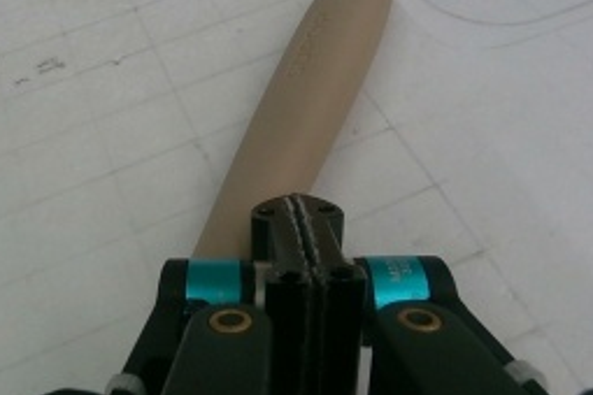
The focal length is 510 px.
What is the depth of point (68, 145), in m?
0.138
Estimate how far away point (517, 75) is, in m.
0.138
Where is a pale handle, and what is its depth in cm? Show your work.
Position in the image: (312, 89)
Endpoints: (266, 93), (339, 130)
Apparent span = sqrt((339 - 266)**2 + (130 - 93)**2) = 82 px
Real span ~ 1.7 cm
Depth = focal length * real span / apparent span = 510 * 1.7 / 82 = 10.6 cm
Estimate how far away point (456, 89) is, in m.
0.137
